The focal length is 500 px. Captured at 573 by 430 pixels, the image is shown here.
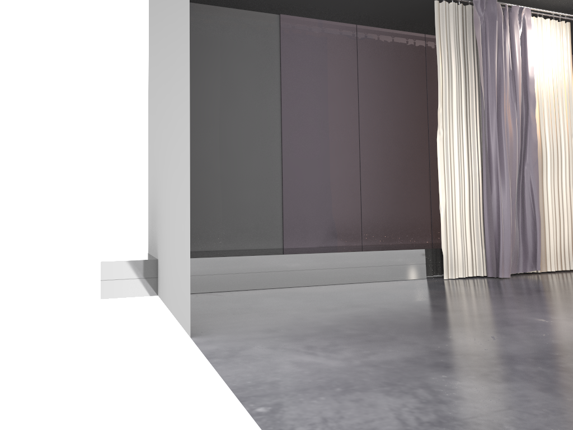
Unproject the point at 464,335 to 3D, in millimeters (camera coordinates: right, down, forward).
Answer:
(907, 738, 2521)

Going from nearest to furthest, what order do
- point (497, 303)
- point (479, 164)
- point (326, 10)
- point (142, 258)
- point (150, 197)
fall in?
1. point (497, 303)
2. point (142, 258)
3. point (150, 197)
4. point (479, 164)
5. point (326, 10)

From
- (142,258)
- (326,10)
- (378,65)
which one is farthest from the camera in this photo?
(378,65)

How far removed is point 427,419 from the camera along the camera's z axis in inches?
57.8

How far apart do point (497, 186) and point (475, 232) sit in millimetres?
517

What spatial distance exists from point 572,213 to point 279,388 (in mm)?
5002

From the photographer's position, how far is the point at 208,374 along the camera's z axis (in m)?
2.11

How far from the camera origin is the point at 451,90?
508cm

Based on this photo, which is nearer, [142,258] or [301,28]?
[142,258]

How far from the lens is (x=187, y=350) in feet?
8.68

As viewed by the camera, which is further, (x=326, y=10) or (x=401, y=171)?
(x=401, y=171)

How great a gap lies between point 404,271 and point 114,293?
2.73 metres

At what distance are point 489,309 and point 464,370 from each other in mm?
1438

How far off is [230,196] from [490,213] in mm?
2700

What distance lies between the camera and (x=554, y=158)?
5528mm

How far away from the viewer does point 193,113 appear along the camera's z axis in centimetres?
534

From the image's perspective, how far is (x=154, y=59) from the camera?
15.1ft

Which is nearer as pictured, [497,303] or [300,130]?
[497,303]

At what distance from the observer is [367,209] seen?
5.97m

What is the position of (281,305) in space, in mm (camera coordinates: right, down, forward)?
(-34, 816, 3506)

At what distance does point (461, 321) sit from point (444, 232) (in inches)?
84.6

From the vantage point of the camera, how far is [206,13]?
5.46 metres

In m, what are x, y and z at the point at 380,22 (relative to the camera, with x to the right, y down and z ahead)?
(1.15, -2.04, 6.02)
